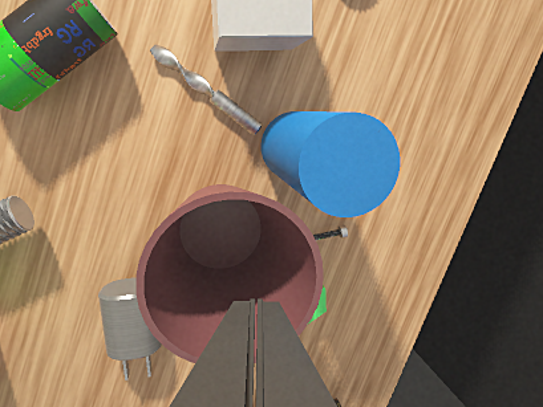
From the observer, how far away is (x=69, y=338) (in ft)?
0.762

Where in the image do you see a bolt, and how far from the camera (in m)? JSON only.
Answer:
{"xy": [337, 232], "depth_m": 0.243}

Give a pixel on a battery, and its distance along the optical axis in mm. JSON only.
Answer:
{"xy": [37, 44], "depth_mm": 166}

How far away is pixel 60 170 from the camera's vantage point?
0.210m

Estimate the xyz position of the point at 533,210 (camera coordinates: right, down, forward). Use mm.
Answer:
(412, 8, 649)

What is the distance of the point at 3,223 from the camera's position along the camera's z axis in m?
0.186

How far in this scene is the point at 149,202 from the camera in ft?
0.731

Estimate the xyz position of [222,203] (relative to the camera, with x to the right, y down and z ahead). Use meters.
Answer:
(-0.028, -0.001, 0.227)

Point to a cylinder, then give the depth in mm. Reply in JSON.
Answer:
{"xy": [333, 159], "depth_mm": 148}

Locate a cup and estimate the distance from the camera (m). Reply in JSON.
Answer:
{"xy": [225, 267], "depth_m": 0.236}

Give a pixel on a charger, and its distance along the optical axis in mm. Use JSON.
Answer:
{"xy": [125, 325], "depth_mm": 210}

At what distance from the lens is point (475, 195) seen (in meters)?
0.261

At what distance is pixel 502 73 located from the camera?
24.5cm

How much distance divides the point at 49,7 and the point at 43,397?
0.216 m

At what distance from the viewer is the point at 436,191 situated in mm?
255

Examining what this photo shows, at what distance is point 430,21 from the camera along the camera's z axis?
0.229m
